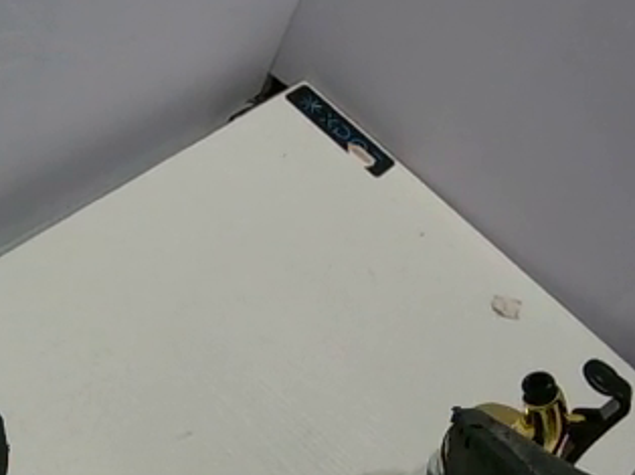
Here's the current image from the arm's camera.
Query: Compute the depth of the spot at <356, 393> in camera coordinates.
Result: 0.548 meters.
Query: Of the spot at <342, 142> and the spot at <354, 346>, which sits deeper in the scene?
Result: The spot at <342, 142>.
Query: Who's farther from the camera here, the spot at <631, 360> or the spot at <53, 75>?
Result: The spot at <631, 360>.
